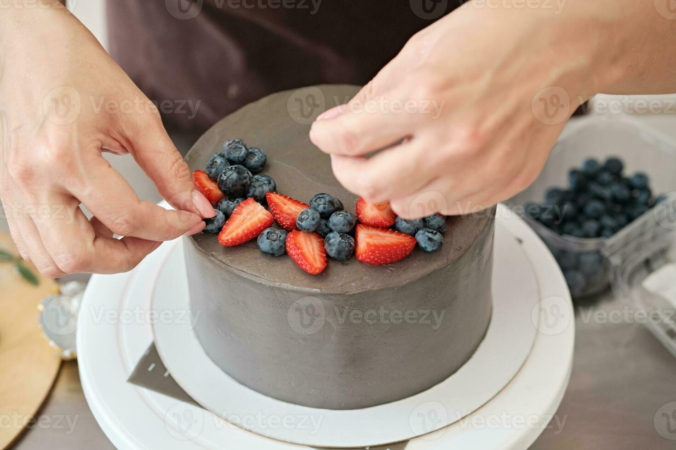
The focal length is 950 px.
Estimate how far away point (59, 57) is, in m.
0.506
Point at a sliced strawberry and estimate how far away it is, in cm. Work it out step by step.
Location: (382, 245)
Opposite edges: (356, 244), (414, 246)
Size in the image = √((414 − 356)² + (246 − 244)²) = 58 px
Actual size ≈ 3.2 cm
Depth = focal length × actual size ÷ size in the image = 950 × 3.2 ÷ 58 = 52.4 cm
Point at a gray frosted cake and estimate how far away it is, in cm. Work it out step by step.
Location: (341, 301)
Opposite edges: (187, 161), (449, 374)
Size in the image = √((449 − 187)² + (374 − 161)²) = 338 px
Actual size ≈ 19.2 cm
Depth = focal length × actual size ÷ size in the image = 950 × 19.2 ÷ 338 = 54.0 cm
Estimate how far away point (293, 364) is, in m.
0.540
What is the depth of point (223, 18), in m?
0.721
